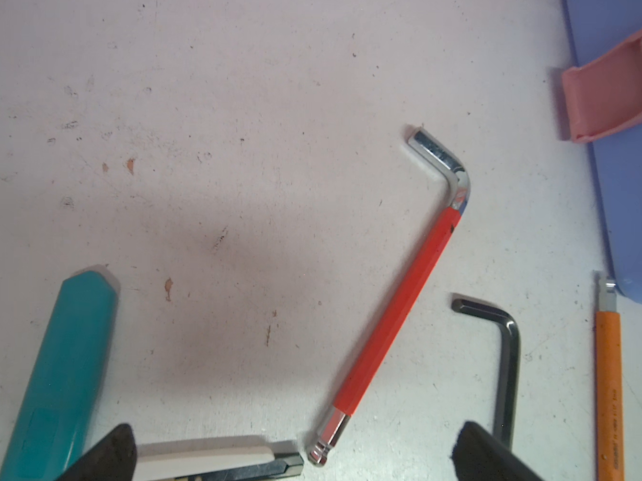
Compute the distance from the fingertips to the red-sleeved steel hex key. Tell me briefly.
It measures 103 mm.
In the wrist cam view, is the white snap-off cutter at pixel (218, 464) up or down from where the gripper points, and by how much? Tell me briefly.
Shift 65 mm down to line up.
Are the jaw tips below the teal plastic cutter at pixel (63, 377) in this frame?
Yes.
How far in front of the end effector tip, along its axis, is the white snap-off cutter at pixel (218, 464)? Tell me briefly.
38 mm.
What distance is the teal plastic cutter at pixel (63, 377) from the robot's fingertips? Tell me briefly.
About 111 mm from the teal plastic cutter at pixel (63, 377).
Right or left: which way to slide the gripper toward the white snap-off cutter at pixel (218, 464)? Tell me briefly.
Should be left.
